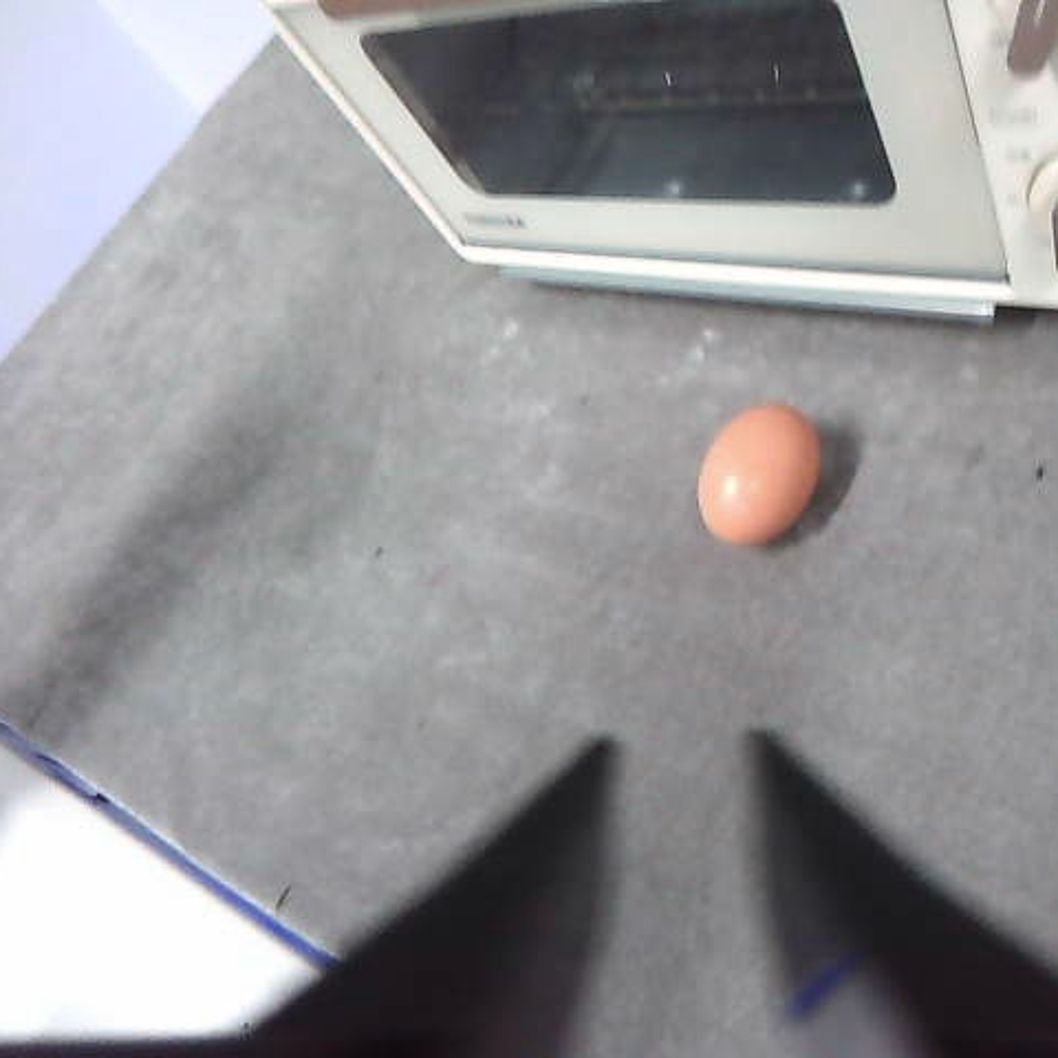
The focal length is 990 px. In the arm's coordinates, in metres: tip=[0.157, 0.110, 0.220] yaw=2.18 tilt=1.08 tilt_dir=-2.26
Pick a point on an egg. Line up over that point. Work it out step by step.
Egg: at (757, 472)
Spot straight below the gripper: (1010, 1049)
Gap right in the image ≈ -0.046 m
Gap up in the image ≈ 0.184 m
Image right, in the arm's axes = (cos(yaw), sin(yaw)) = (cos(2.18), sin(2.18)) = (-0.572, 0.820)
Image up, in the arm's axes = (-sin(yaw), cos(yaw)) = (-0.820, -0.572)
Move = gap right · image right + gap up · image up = -0.046 · (-0.572, 0.820) + 0.184 · (-0.820, -0.572) = (-0.125, -0.143) m
Target = tip + move = (0.157, 0.110) + (-0.125, -0.143) = (0.032, -0.033) m
Distance to move = √((-0.125)² + (-0.143)²) = 0.190 m
Lined up before the move (within 0.02 m)? 0.190 ≥ 0.02, so no
